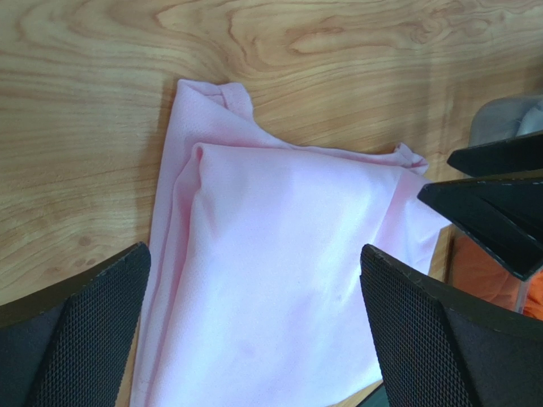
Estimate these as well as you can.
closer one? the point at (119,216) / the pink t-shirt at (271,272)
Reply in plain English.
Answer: The point at (119,216).
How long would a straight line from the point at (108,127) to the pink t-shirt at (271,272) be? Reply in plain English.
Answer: Best guess: 12.0 cm.
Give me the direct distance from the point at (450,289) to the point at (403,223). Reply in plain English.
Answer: Best guess: 18.9 cm.
